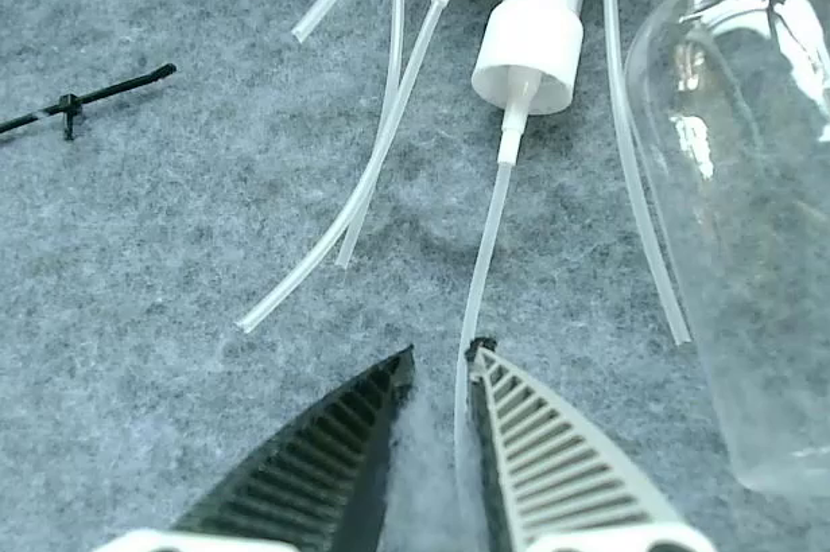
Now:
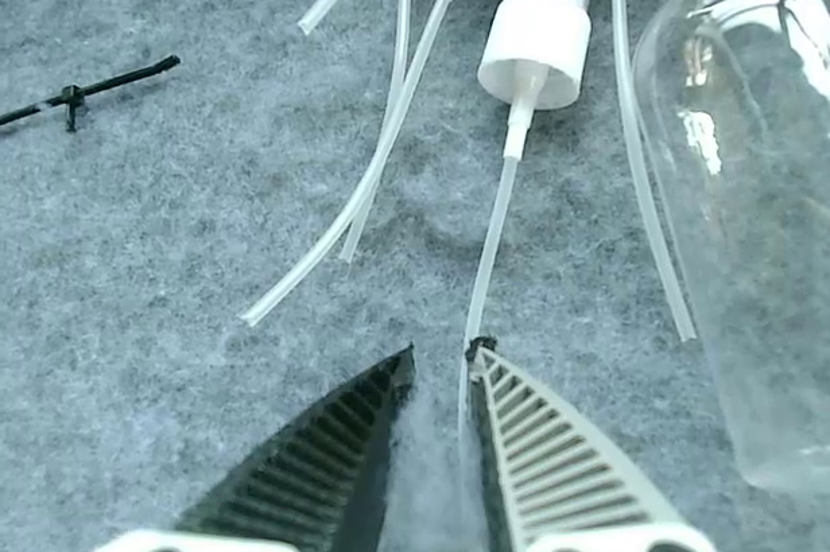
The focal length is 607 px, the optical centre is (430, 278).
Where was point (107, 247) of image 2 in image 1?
[104, 254]
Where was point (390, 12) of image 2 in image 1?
[384, 19]
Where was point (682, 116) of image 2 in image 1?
[674, 120]
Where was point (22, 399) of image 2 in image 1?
[20, 407]
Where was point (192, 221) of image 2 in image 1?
[188, 228]
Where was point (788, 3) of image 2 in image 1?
[778, 8]
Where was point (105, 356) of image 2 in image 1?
[103, 363]
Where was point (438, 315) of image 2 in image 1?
[434, 320]
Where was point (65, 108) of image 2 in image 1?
[62, 117]
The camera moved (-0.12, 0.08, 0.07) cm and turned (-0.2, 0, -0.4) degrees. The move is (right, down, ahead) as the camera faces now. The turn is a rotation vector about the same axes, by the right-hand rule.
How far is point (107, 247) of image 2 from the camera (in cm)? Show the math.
Match in image 1: (104, 254)
Lens distortion: small
Corrected for the turn = (104, 254) rotated by (0.2, 0, 0.4) degrees = (104, 250)
Parallax in x = 104 - 107 = -3 px, too small to triangulate
Depth by eye ≈ 16.8 cm
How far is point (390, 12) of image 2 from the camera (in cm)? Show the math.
Match in image 1: (384, 19)
Lens distortion: small
Corrected for the turn = (384, 19) rotated by (0.2, 0, 0.4) degrees = (386, 16)
Parallax in x = 386 - 390 = -4 px, too small to triangulate
Depth by eye ≈ 16.0 cm
